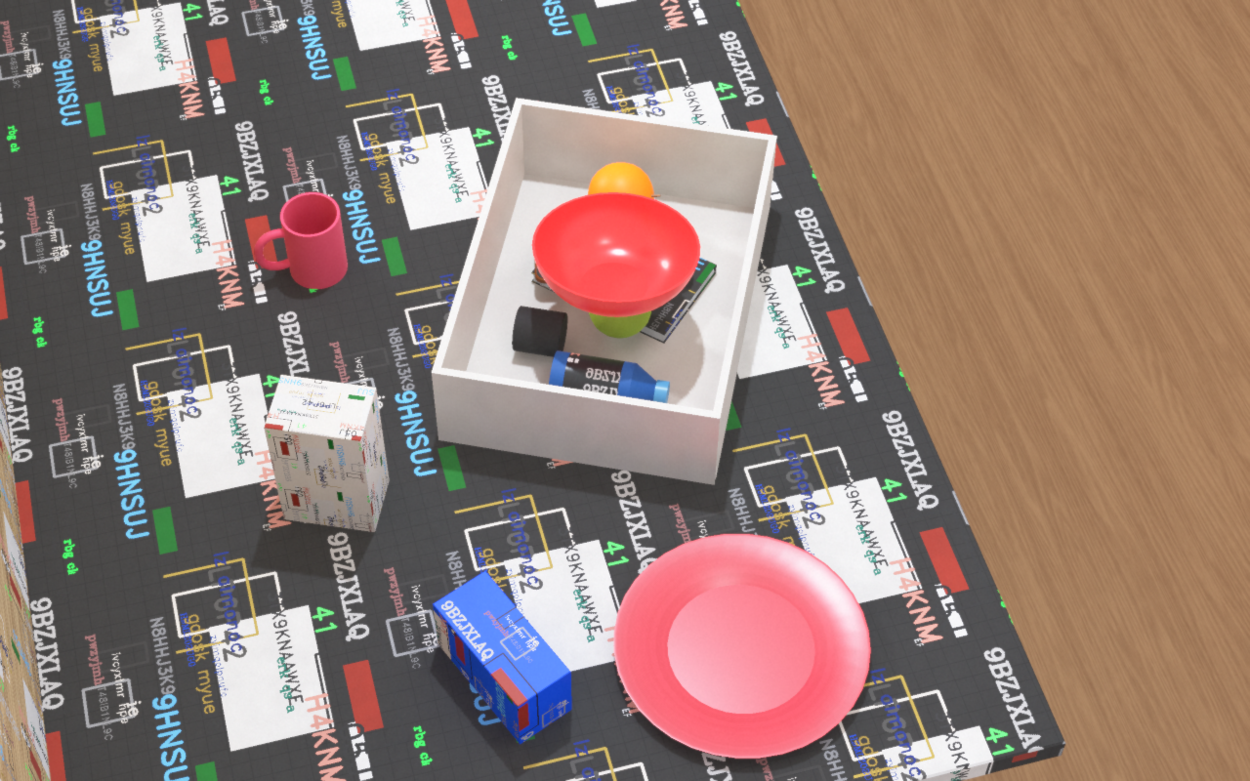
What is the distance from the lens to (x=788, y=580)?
84.01 inches

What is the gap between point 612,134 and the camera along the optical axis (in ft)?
7.841

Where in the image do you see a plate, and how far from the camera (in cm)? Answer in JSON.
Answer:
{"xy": [741, 645], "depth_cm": 209.4}

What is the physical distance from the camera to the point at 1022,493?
10.522 ft

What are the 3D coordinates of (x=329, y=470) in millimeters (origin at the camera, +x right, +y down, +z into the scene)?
(-295, 80, 2093)

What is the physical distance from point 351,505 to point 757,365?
481mm

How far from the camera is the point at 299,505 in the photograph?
84.85 inches

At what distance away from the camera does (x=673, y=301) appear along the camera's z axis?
2339 mm

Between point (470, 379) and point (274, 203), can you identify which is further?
point (274, 203)

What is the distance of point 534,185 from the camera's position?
2.462 metres

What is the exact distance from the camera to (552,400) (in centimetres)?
214.9

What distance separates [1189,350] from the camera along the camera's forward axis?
3.376 metres

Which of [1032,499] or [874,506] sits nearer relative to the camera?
[874,506]

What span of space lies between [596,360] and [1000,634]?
0.511 metres

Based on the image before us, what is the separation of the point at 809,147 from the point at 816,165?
43 millimetres

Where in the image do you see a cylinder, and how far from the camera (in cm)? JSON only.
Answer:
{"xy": [539, 331], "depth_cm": 227.4}

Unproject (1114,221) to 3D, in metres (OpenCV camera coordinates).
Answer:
(0.828, -0.287, 3.540)

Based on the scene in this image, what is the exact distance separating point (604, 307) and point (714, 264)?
0.247m

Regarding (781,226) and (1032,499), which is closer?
(781,226)
